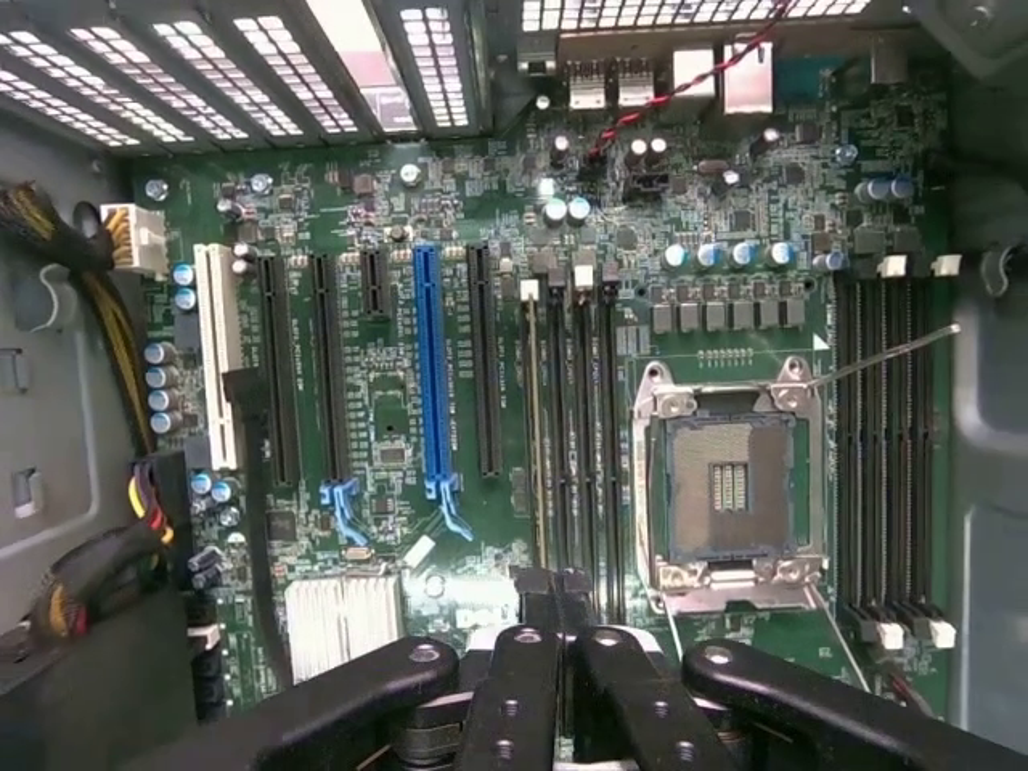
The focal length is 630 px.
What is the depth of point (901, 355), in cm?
24.9
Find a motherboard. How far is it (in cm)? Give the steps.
Location: (534, 349)
Edge pixels: (151, 386), (948, 386)
Apparent size = 948 - 151 = 797 px
Real size ≈ 31.8 cm
Distance from the camera = focal length * real size / apparent size = 630 * 31.8 / 797 = 25.1 cm
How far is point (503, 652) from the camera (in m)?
0.102
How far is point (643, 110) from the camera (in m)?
0.211
